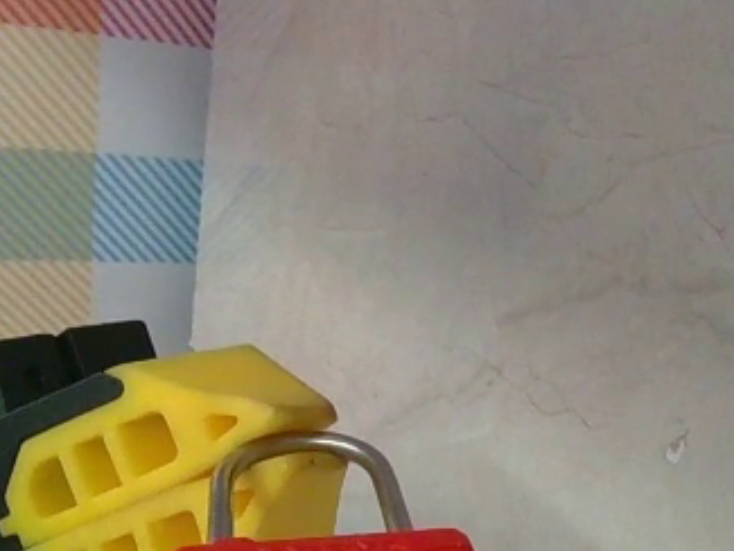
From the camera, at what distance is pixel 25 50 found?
0.664 m

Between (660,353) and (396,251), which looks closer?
(660,353)

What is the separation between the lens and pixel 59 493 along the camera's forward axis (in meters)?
0.168

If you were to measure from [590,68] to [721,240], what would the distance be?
7.8 centimetres

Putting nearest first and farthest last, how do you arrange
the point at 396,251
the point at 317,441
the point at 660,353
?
the point at 317,441
the point at 660,353
the point at 396,251

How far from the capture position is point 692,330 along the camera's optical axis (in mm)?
242

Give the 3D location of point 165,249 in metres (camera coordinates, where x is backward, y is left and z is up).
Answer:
(-0.745, 0.168, 0.021)

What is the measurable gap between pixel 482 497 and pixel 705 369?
0.396 ft

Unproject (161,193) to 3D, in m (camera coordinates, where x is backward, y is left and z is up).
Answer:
(-0.731, 0.168, 0.066)

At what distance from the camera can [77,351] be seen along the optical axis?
8.44 inches

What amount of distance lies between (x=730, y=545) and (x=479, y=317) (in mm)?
134

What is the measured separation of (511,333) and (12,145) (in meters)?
0.495

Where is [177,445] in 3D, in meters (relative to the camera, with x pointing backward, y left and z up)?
(-0.155, 0.034, -0.030)

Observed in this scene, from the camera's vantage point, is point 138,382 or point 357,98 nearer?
point 138,382

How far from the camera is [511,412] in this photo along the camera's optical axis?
0.316m

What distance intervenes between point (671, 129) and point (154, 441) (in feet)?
0.554

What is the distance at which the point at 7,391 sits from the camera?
202 millimetres

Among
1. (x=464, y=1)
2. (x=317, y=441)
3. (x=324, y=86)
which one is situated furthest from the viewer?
(x=324, y=86)

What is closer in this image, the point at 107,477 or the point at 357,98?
the point at 107,477

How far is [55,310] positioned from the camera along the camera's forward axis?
0.721 m

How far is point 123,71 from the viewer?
0.696 metres

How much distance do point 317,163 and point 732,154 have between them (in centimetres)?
28.3

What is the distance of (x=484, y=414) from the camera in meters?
0.331
